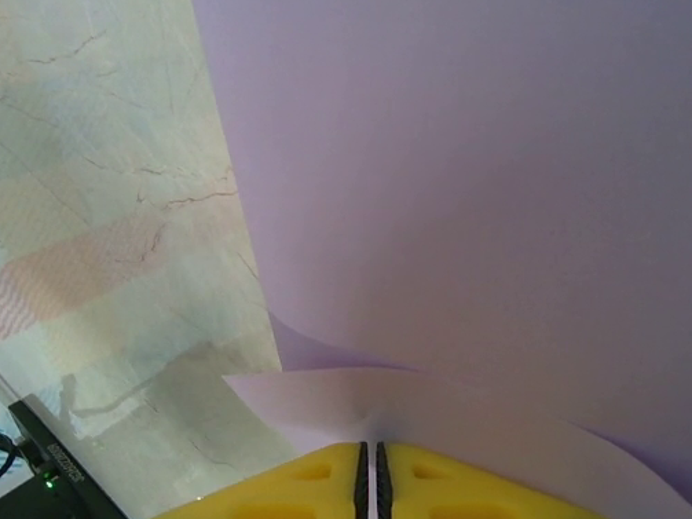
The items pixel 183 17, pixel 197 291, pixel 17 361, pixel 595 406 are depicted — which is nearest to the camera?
pixel 595 406

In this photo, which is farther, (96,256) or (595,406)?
(96,256)

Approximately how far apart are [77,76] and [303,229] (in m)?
0.068

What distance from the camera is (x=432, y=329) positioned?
2.88 inches

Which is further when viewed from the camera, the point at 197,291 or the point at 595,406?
the point at 197,291

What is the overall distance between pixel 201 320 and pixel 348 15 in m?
0.082

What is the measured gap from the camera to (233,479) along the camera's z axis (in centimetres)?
15.7

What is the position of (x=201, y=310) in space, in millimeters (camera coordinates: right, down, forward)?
(-32, 11, 122)

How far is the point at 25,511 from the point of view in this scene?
1.144ft

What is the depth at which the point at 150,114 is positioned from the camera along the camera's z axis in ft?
0.330

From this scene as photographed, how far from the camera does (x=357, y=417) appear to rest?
0.300 feet

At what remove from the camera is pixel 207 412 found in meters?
0.147

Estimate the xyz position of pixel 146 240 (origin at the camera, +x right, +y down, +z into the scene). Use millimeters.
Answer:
(-46, -4, 126)

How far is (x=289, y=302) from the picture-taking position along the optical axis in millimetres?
95

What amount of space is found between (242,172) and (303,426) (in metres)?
0.051

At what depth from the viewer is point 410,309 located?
7.4 centimetres

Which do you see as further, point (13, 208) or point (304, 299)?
point (13, 208)

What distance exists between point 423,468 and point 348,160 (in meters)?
0.045

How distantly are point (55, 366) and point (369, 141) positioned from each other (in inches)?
10.15

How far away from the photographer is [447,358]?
0.240ft

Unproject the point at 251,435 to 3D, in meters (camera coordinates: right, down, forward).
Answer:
(-0.023, 0.044, 0.134)

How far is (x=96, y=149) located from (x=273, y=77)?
0.223ft

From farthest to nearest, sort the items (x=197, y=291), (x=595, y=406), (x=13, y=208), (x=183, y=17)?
(x=13, y=208), (x=197, y=291), (x=183, y=17), (x=595, y=406)
